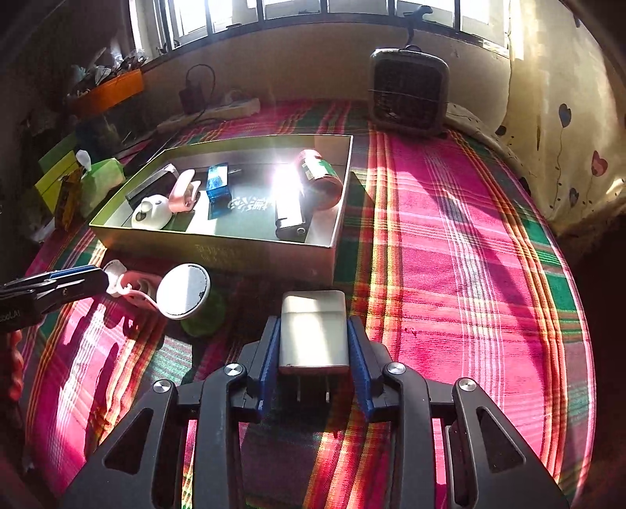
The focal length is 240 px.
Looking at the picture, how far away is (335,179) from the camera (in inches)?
6.68

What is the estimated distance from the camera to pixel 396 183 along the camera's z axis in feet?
0.703

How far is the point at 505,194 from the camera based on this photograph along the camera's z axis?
0.675ft

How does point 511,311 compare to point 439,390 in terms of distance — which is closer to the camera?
point 439,390

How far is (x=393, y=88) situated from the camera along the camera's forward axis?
0.256 metres

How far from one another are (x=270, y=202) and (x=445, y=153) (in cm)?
24.5

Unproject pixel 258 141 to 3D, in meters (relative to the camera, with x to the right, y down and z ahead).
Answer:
(-0.056, -0.127, 0.227)

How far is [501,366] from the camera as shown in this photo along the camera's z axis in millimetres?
100

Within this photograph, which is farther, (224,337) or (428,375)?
(224,337)

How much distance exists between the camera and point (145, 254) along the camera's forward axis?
0.556 ft

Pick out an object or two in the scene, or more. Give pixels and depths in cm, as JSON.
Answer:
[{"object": "white charger plug", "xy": [313, 333], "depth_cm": 11.0}]

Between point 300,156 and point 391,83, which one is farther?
point 391,83

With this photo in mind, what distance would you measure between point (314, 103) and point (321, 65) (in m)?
0.097

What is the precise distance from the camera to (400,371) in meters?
0.076

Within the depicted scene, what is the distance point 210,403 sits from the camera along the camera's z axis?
0.061m

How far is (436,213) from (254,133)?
28.9 cm

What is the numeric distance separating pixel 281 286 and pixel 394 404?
10.1 centimetres

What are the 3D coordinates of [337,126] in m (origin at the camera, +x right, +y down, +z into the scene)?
(0.041, -0.208, 0.324)
